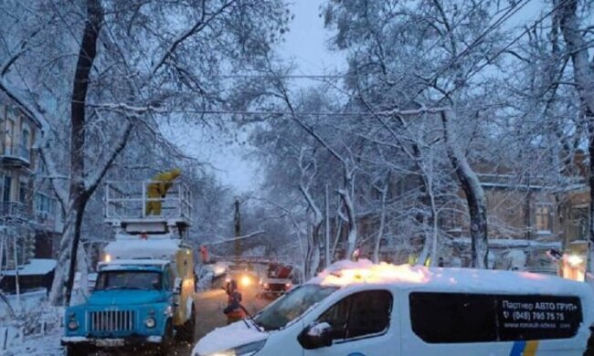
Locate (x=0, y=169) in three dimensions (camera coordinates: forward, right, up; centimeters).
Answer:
(4084, -1794, 53)

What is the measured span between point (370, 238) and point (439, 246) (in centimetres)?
962

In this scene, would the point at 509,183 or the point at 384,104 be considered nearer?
the point at 509,183

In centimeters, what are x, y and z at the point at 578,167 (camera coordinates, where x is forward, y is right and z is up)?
(1873, 782, 29)

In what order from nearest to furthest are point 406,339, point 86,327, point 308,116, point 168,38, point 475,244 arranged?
1. point 406,339
2. point 86,327
3. point 475,244
4. point 168,38
5. point 308,116

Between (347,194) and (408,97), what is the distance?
8692mm

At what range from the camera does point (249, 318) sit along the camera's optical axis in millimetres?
9406

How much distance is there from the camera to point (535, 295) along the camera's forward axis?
8.64 meters

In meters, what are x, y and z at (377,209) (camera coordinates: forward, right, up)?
(33.22, 3.98, -1.55)

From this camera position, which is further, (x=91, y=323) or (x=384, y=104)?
(x=384, y=104)

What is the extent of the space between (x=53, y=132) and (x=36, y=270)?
22.7 metres

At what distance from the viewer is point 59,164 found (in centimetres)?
2745

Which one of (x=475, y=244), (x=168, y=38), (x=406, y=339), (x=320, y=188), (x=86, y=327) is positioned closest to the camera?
(x=406, y=339)

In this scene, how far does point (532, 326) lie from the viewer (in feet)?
28.0

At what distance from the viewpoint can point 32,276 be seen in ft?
141

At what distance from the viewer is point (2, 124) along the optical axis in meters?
40.3

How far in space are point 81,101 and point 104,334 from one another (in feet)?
29.8

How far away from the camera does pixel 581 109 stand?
38.7 ft

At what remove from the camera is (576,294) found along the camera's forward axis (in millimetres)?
8891

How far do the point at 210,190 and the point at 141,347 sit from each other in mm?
14183

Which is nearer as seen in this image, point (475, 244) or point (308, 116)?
point (475, 244)

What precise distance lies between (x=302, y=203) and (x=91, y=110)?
2032cm

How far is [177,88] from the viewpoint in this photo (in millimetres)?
21172
